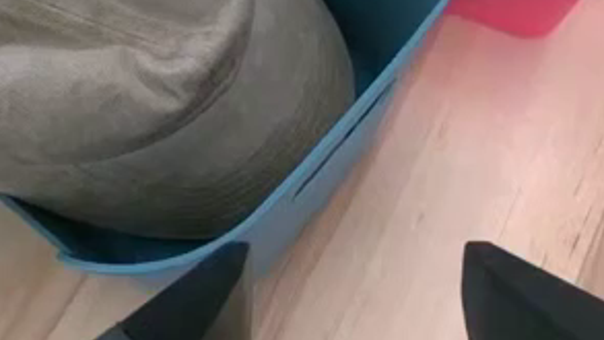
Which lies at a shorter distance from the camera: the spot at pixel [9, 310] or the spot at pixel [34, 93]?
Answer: the spot at pixel [34, 93]
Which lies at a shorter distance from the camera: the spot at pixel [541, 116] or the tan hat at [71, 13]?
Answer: the tan hat at [71, 13]
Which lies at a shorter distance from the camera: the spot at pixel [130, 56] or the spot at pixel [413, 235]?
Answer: the spot at pixel [130, 56]
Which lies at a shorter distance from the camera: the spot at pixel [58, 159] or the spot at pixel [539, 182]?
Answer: the spot at pixel [58, 159]
